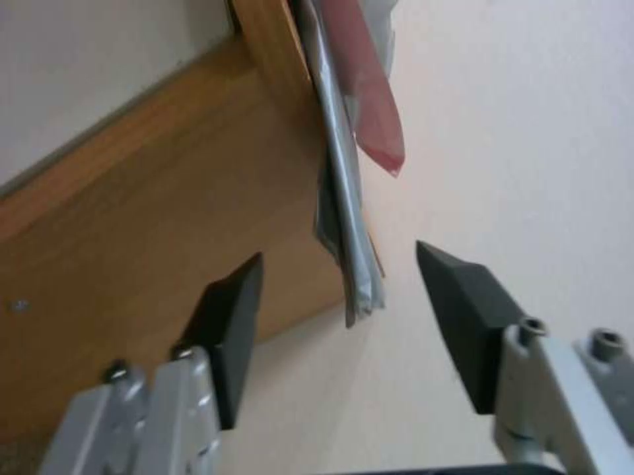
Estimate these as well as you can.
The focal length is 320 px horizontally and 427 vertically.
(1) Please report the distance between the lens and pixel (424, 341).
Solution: Close to 360 millimeters.
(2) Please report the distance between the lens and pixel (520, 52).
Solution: Close to 385 millimeters.
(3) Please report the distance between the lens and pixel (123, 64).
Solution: Close to 101 millimeters.
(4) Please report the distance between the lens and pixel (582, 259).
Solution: Close to 329 millimeters.
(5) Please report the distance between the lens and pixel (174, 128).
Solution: Close to 104 millimeters.
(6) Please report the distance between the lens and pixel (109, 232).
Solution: Close to 134 millimeters.
